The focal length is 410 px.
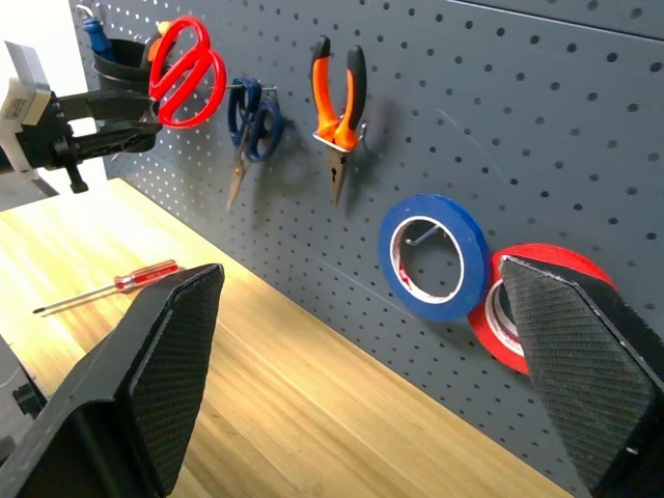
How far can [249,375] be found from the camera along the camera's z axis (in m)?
0.461

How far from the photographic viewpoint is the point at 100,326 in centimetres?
49.0

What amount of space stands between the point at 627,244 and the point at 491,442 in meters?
0.252

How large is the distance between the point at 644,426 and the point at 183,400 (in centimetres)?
7.7

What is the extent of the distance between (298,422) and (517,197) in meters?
0.302

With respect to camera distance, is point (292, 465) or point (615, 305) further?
point (292, 465)

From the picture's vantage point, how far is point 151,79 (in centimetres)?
44.9

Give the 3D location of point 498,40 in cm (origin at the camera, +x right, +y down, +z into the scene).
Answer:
(12.1, -14.8, 28.9)

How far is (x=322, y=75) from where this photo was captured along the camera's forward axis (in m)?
0.347

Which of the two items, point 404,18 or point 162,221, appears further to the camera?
point 162,221

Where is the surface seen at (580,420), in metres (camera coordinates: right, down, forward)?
(0.046, 0.032, 0.074)

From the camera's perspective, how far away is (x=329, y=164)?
0.400 metres

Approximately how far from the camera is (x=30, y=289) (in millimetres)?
525

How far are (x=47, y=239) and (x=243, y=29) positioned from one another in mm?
437

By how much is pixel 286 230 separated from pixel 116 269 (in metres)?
0.255

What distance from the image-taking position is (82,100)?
16.28 inches

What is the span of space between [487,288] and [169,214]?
0.577m

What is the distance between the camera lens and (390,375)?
48.7 cm

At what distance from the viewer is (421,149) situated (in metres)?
0.358

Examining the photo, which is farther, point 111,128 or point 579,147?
point 111,128

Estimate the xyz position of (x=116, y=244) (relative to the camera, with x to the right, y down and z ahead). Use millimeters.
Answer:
(-322, -6, 619)

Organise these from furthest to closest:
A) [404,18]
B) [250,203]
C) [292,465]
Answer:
[250,203] > [292,465] > [404,18]

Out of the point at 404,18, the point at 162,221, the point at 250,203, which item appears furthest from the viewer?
the point at 162,221
